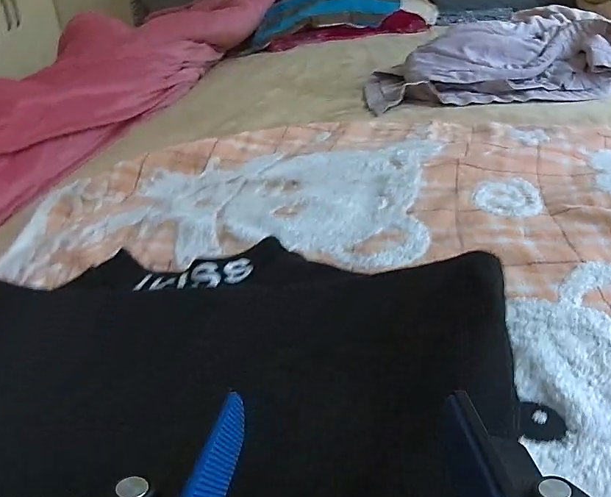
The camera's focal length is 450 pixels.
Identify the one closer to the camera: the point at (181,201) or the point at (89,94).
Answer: point at (181,201)
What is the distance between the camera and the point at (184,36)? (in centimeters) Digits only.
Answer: 134.7
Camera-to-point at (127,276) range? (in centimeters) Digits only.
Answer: 33.2
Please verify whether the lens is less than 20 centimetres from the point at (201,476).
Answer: Yes.
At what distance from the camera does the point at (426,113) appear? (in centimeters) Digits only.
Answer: 58.2
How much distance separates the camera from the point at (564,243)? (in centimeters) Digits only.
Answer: 28.4
